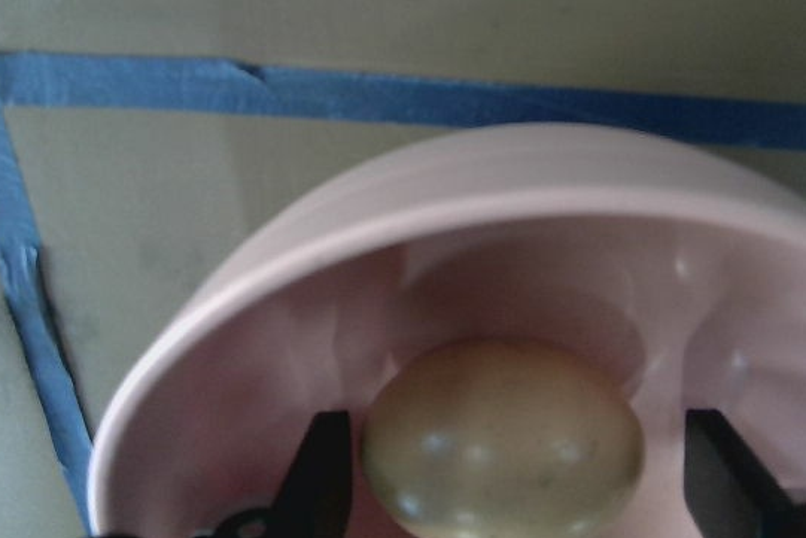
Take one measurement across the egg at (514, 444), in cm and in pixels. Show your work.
Actual size ≈ 5.6 cm
Edges: (362, 444), (644, 444)
Size in the image = 644 - 362 = 282 px
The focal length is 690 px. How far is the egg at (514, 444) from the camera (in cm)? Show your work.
Distance = focal length * actual size / size in the image = 690 * 5.6 / 282 = 13.7 cm
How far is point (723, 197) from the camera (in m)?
0.08
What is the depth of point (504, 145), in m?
0.10
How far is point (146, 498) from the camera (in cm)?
10.5
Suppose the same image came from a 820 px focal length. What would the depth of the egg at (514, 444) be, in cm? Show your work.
Distance = focal length * actual size / size in the image = 820 * 5.6 / 282 = 16.3 cm
